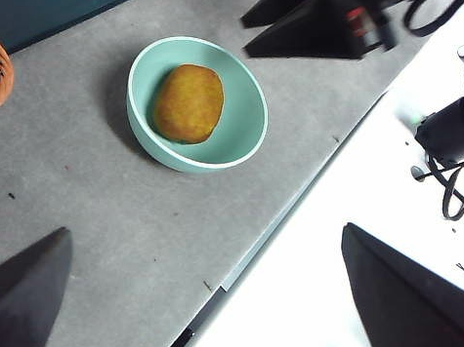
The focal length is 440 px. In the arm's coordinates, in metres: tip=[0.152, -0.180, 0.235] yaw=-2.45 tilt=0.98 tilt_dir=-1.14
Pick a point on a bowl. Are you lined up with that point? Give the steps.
Bowl: pixel (236, 137)
Spot straight below the gripper: (92, 344)
Gap right in the image ~ 0.097 m
Gap up in the image ~ 0.163 m
Image right, in the arm's axes = (cos(yaw), sin(yaw)) = (cos(-2.45), sin(-2.45)) = (-0.770, -0.638)
Image up, in the arm's axes = (-sin(yaw), cos(yaw)) = (0.638, -0.770)
Move = gap right * image right + gap up * image up = 0.097 * (-0.770, -0.638) + 0.163 * (0.638, -0.770) = (0.029, -0.187) m
Goal = tip + move = (0.152, -0.180) + (0.029, -0.187) = (0.181, -0.367) m
Length of the move = sqrt(0.029**2 + (-0.187)**2) = 0.189 m
Lined up (within 0.02 m)? 0.189 >= 0.02, so no
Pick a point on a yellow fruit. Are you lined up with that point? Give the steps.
Yellow fruit: pixel (189, 101)
Spot straight below the gripper: (92, 344)
Gap right in the image ~ 0.047 m
Gap up in the image ~ 0.176 m
Image right, in the arm's axes = (cos(yaw), sin(yaw)) = (cos(-2.45), sin(-2.45)) = (-0.770, -0.638)
Image up, in the arm's axes = (-sin(yaw), cos(yaw)) = (0.638, -0.770)
Move = gap right * image right + gap up * image up = 0.047 * (-0.770, -0.638) + 0.176 * (0.638, -0.770) = (0.076, -0.166) m
Goal = tip + move = (0.152, -0.180) + (0.076, -0.166) = (0.228, -0.346) m
Length of the move = sqrt(0.076**2 + (-0.166)**2) = 0.183 m
Lined up (within 0.02 m)? 0.183 >= 0.02, so no
